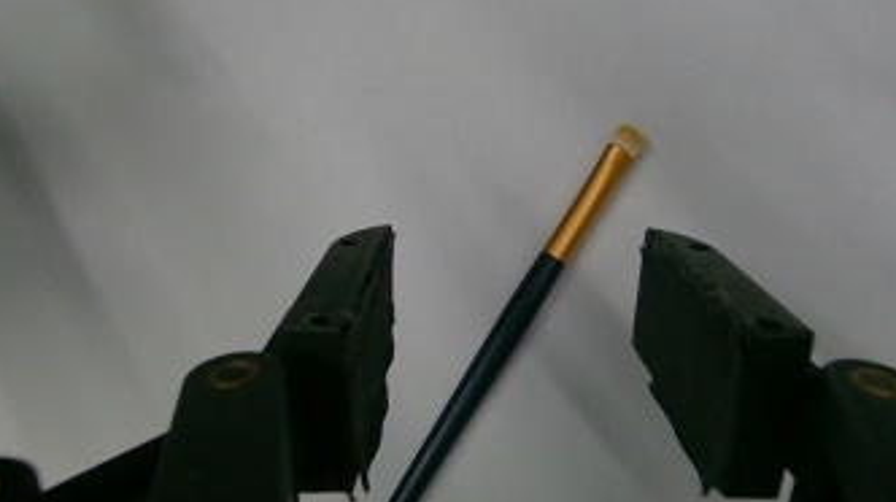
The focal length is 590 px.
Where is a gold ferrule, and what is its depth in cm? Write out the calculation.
Location: (616, 160)
Endpoints: (555, 255), (621, 149)
Size in pixels = sqrt((621 - 555)^2 + (255 - 149)^2) = 125 px
Actual size: about 3.5 cm
Depth = focal length * actual size / size in pixels = 590 * 3.5 / 125 = 16.5 cm
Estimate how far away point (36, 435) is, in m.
0.18
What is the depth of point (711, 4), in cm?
18.0
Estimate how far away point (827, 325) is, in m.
0.15
